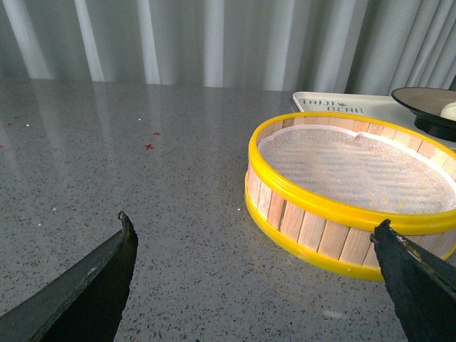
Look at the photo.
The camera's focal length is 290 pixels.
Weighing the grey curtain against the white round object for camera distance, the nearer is the white round object.
